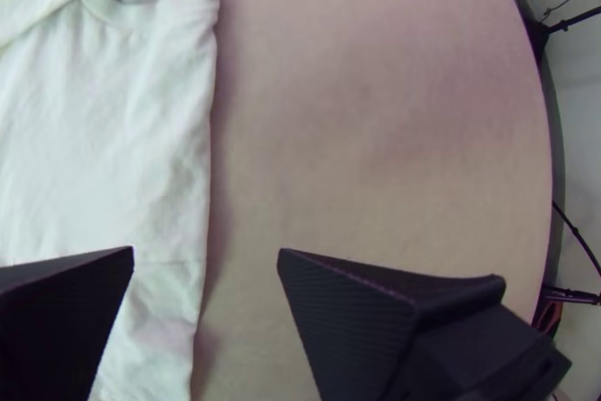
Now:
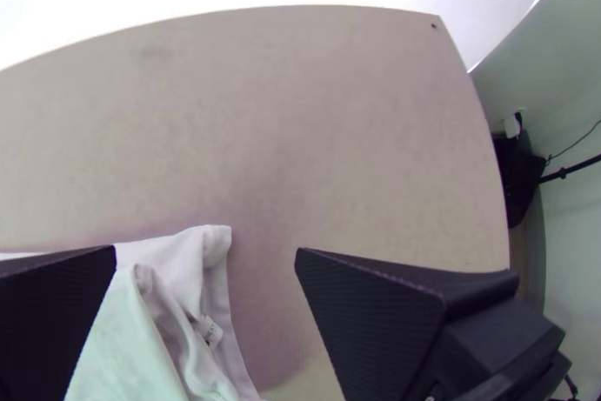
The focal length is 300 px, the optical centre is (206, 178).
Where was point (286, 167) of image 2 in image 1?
out of view
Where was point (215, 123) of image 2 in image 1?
out of view
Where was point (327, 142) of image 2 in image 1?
out of view
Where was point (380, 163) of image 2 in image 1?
out of view
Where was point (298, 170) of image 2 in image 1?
out of view
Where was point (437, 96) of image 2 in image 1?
out of view
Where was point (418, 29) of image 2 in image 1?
out of view
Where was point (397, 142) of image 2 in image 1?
out of view
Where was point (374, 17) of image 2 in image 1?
out of view
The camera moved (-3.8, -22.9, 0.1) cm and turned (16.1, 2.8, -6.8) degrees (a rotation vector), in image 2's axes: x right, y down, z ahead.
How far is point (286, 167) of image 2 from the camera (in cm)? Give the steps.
Same point in image 1: out of view, so can't triangulate
Depth ≈ 20.8 cm
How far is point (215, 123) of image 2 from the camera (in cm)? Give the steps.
Same point in image 1: out of view, so can't triangulate
Depth ≈ 22.3 cm
